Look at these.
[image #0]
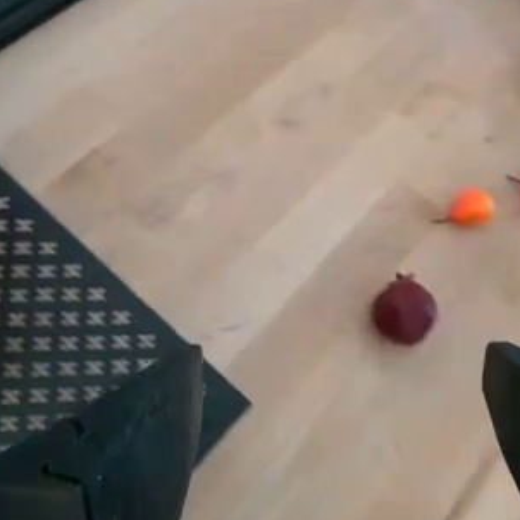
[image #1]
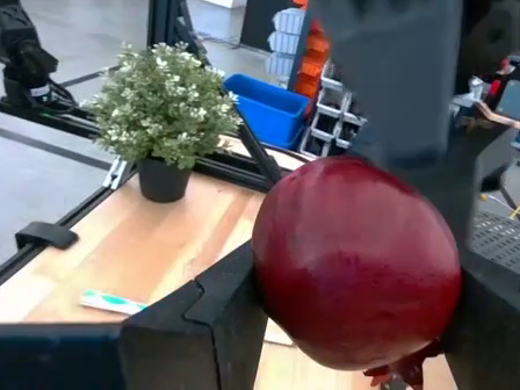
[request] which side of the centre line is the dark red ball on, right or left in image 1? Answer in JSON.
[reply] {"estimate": "right"}
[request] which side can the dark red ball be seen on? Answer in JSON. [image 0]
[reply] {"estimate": "right"}
